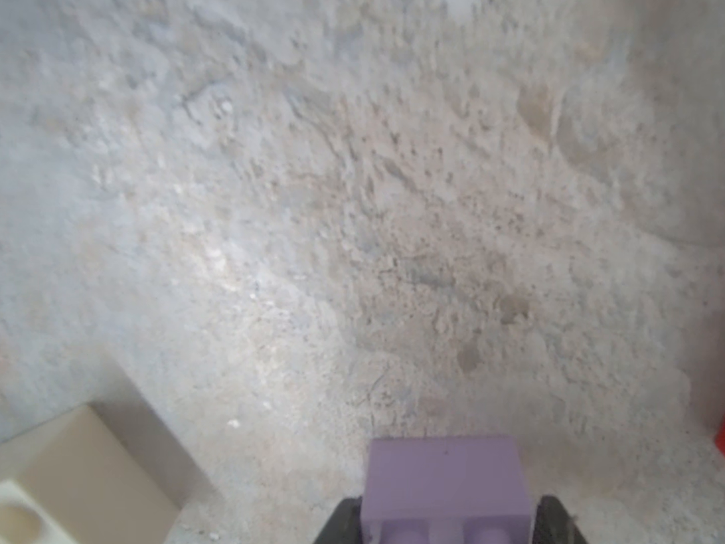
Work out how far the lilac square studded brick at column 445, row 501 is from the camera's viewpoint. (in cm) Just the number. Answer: 8.3
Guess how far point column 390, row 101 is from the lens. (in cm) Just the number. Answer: 7.5
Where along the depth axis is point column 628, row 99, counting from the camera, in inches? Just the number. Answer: 2.7
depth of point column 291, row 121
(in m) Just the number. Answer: 0.078
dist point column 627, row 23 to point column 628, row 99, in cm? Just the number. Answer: 1.1
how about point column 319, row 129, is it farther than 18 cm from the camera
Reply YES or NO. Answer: NO.
